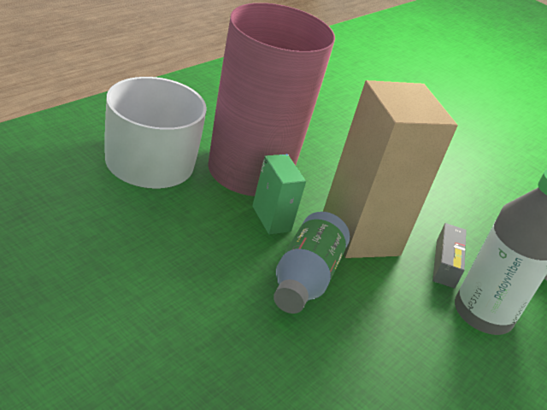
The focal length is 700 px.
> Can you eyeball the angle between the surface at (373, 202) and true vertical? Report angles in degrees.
About 0°.
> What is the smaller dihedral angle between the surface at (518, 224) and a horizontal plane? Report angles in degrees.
About 61°.
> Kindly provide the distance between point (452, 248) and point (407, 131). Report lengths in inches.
About 6.7 in.
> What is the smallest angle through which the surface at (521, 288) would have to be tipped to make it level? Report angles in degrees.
About 90°.
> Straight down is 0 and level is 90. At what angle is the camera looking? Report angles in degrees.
About 53°.
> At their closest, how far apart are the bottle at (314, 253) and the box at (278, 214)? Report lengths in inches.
About 0.6 in.
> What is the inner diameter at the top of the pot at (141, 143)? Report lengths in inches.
About 4.1 in.
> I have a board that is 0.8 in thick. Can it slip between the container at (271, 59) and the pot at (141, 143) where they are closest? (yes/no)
No.
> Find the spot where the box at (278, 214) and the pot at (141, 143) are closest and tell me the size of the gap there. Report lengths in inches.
About 3.2 in.
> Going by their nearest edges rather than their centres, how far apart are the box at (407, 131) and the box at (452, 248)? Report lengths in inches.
About 1.5 in.
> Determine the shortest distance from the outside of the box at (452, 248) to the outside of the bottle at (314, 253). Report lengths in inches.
About 4.0 in.
